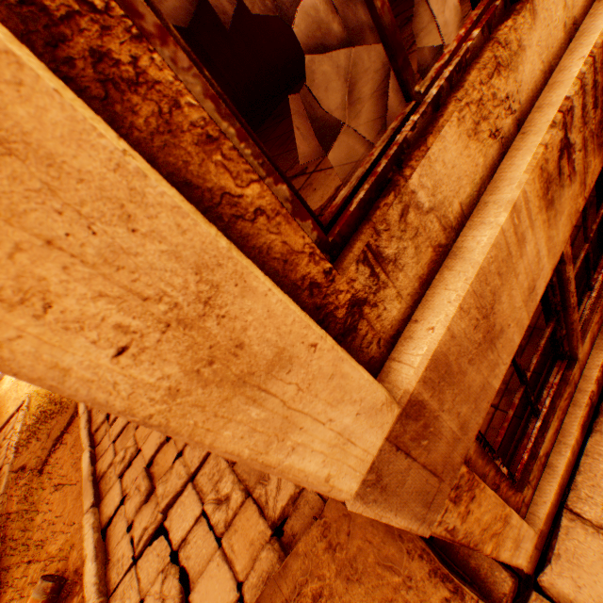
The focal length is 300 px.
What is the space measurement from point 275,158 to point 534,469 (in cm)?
421

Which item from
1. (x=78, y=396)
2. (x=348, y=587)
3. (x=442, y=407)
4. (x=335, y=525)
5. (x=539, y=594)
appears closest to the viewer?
(x=78, y=396)

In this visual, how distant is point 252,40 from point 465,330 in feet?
32.2

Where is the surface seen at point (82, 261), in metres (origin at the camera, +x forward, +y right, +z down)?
(0.40, -0.29, -0.05)

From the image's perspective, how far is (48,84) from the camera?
347 millimetres

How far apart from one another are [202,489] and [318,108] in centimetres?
685

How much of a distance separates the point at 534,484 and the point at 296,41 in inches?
432

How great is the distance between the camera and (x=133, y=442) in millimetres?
8281

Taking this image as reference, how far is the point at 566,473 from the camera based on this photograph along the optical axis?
3020 mm

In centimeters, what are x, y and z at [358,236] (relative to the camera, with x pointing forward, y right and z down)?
(90, 17, -20)

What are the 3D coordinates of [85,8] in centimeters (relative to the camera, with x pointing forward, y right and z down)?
(44, -32, -43)

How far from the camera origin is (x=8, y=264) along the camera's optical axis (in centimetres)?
35

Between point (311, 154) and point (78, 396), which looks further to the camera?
point (311, 154)

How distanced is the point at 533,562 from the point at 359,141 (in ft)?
13.7

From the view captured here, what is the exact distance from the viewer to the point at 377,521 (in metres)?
3.38

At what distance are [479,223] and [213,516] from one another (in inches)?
243

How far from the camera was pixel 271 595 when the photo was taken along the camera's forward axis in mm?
3551

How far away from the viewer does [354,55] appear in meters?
4.50

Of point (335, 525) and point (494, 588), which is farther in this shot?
point (335, 525)

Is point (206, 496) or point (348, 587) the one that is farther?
point (206, 496)

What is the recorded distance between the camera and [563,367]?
2.88 meters

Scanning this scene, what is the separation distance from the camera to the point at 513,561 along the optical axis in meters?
2.30

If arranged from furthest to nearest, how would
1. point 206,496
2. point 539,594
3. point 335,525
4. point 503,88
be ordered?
point 206,496, point 335,525, point 539,594, point 503,88
